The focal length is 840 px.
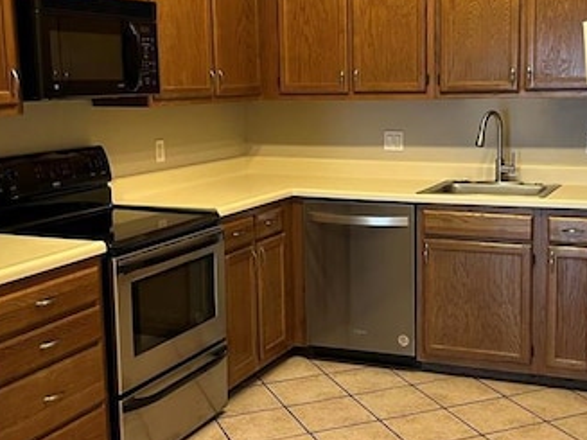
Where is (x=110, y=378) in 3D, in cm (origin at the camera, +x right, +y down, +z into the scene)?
(-63, 55, 298)

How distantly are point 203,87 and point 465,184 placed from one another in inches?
56.2

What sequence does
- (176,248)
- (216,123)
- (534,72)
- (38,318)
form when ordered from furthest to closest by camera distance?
1. (216,123)
2. (534,72)
3. (176,248)
4. (38,318)

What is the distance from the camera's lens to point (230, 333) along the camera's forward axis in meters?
3.75

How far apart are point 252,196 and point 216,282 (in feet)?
1.77

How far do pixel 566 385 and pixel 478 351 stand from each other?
0.43 metres

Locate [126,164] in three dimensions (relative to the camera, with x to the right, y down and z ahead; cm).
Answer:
(-78, -26, 406)

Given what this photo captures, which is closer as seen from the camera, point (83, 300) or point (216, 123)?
point (83, 300)

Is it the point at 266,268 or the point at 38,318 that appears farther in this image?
the point at 266,268

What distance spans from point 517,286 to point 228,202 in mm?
1368

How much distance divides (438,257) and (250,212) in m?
0.91

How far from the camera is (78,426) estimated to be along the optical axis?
2846 mm

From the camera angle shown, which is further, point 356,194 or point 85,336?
point 356,194

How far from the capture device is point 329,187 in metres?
4.28

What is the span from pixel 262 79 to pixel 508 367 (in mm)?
1958

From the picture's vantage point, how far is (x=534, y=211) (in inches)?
144

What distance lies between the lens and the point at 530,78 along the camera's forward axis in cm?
388

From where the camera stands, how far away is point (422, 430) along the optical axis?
3.40 m

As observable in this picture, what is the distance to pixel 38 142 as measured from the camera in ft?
11.6

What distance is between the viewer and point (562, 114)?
4.15 metres

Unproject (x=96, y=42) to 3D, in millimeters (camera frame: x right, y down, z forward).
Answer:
(-748, -680, 3273)

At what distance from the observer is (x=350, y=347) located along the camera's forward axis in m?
4.20

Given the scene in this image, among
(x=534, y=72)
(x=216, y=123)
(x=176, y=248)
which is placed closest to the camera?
(x=176, y=248)
